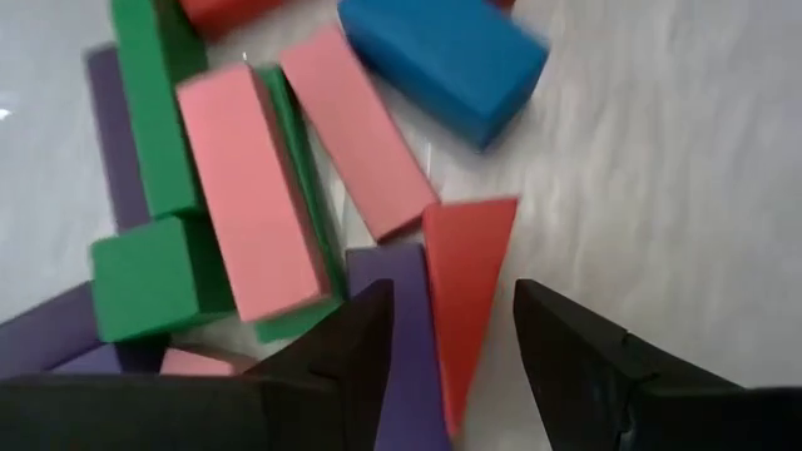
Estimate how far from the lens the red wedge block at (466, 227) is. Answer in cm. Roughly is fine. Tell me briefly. I'd estimate 11 centimetres.
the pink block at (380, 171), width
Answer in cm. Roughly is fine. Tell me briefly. Best guess: 2 centimetres.
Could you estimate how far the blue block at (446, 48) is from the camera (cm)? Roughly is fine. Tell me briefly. Its depth is about 12 centimetres.
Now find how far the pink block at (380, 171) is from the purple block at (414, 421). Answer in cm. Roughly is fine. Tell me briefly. Best guess: 8 centimetres.
